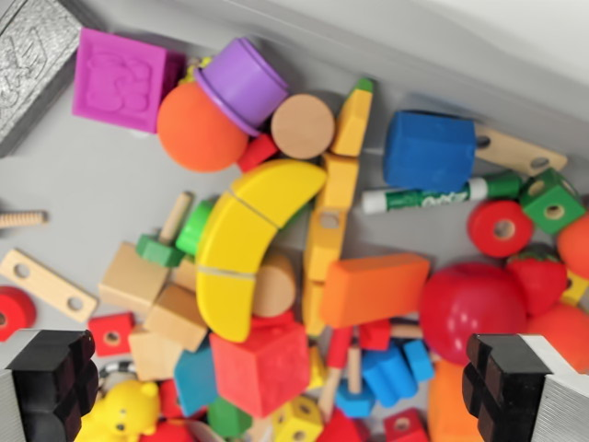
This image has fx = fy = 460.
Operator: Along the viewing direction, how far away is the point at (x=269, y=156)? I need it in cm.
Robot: Approx. 33.6 cm.
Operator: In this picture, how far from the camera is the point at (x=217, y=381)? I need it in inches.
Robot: Approx. 15.1 in.
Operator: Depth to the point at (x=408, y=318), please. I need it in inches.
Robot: Approx. 16.1 in.
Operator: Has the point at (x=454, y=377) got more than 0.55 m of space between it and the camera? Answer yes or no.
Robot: No.
